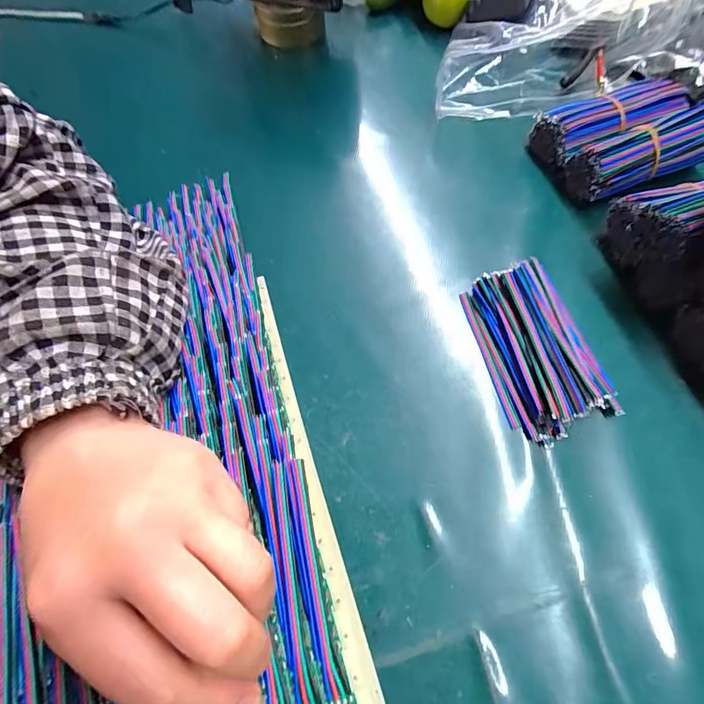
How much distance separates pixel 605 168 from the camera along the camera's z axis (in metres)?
0.292

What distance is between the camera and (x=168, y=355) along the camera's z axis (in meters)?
0.227

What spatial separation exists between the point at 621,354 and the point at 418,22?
0.372 meters

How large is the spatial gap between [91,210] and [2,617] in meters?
0.212

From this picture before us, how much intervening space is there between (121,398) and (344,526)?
0.133 m

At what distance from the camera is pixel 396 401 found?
26.7cm

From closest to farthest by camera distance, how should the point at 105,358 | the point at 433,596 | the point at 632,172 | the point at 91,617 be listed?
1. the point at 91,617
2. the point at 105,358
3. the point at 433,596
4. the point at 632,172

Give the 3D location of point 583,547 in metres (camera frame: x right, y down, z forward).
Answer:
(0.122, 0.103, 0.228)

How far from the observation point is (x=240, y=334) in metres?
0.253

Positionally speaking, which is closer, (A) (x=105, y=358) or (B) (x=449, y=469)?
(A) (x=105, y=358)

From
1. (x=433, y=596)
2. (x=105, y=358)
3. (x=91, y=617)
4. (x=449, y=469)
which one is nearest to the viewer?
(x=91, y=617)

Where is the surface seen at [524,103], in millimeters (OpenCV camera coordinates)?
(144, -208, 360)

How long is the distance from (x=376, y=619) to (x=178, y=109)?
1.728 feet

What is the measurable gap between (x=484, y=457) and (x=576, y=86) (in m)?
0.330

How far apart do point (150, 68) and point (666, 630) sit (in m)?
0.631

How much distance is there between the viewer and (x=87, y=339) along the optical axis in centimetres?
19.8

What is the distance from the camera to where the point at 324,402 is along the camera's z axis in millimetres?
269

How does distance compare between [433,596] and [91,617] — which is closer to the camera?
[91,617]

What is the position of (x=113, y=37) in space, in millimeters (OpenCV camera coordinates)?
(-250, -330, 451)

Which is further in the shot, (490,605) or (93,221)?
(93,221)

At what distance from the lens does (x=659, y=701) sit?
19.8 cm

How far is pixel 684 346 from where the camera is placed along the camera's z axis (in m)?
0.262

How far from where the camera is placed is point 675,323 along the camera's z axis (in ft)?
0.862
